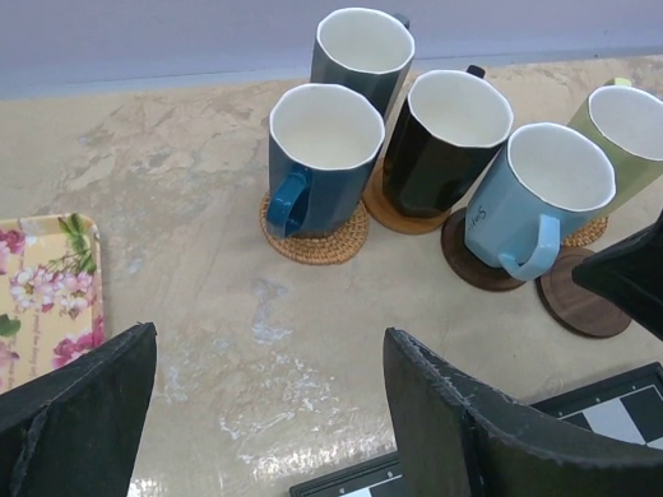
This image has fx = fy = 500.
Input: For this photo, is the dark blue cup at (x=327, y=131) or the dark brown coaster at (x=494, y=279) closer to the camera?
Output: For the dark blue cup at (x=327, y=131) versus the dark brown coaster at (x=494, y=279), closer to the camera is the dark blue cup.
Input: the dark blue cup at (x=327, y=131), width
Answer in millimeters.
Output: Side to side, the width of the dark blue cup at (x=327, y=131) is about 74 millimeters.
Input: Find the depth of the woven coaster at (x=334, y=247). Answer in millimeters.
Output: The distance from the camera to the woven coaster at (x=334, y=247) is 437 millimeters.
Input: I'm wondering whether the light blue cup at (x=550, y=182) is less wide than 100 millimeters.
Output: yep
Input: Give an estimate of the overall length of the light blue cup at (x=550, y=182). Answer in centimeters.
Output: The span of the light blue cup at (x=550, y=182) along its longest direction is 12.1 centimeters.
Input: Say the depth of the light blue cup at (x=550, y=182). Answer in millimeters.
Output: The light blue cup at (x=550, y=182) appears at a camera distance of 389 millimeters.
